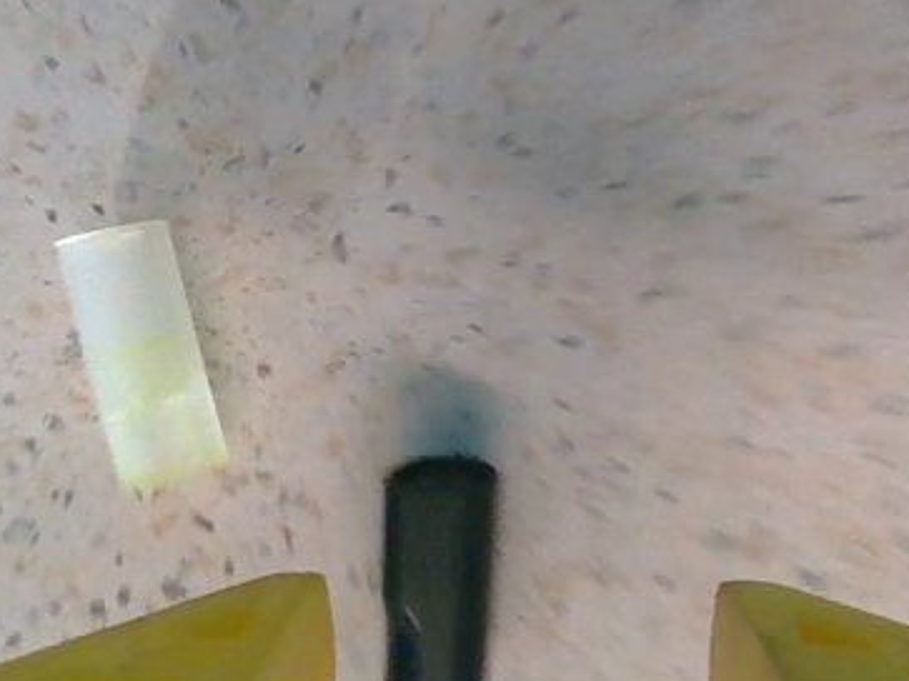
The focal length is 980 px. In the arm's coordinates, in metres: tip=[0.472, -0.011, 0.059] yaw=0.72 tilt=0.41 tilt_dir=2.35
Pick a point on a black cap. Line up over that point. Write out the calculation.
Black cap: at (439, 572)
Going straight down, the gripper lands at: (530, 488)
Gap right in the image ≈ -0.012 m
Gap up in the image ≈ -0.009 m
Image right, in the arm's axes = (cos(yaw), sin(yaw)) = (cos(0.72), sin(0.72)) = (0.752, 0.659)
Image up, in the arm's axes = (-sin(yaw), cos(yaw)) = (-0.659, 0.752)
Move = gap right × image right + gap up × image up = -0.012 × (0.752, 0.659) + (-0.009) × (-0.659, 0.752) = (-0.003, -0.015) m
Target = tip + move = (0.472, -0.011) + (-0.003, -0.015) = (0.469, -0.026) m
Length of the move = √((-0.003)² + (-0.015)²) = 0.015 m
Lined up before the move (within 0.02 m)? 0.015 < 0.02, so yes
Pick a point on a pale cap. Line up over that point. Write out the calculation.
Pale cap: at (141, 356)
Going straight down, the gripper lands at: (530, 488)
Gap right in the image ≈ -0.056 m
Gap up in the image ≈ 0.020 m
Image right, in the arm's axes = (cos(yaw), sin(yaw)) = (cos(0.72), sin(0.72)) = (0.752, 0.659)
Image up, in the arm's axes = (-sin(yaw), cos(yaw)) = (-0.659, 0.752)
Move = gap right × image right + gap up × image up = -0.056 × (0.752, 0.659) + 0.020 × (-0.659, 0.752) = (-0.055, -0.022) m
Target = tip + move = (0.472, -0.011) + (-0.055, -0.022) = (0.417, -0.033) m
Length of the move = √((-0.055)² + (-0.022)²) = 0.059 m
Lined up before the move (within 0.02 m)? 0.059 ≥ 0.02, so no
